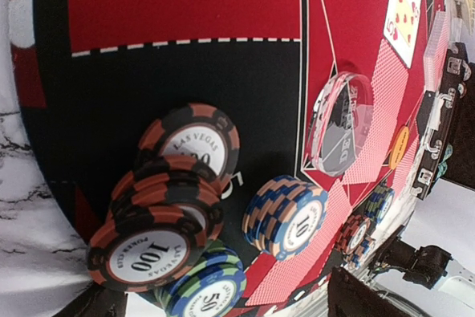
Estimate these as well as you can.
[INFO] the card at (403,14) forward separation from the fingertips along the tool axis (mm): 135
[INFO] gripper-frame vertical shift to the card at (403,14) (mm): 113 up
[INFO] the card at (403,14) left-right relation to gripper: right
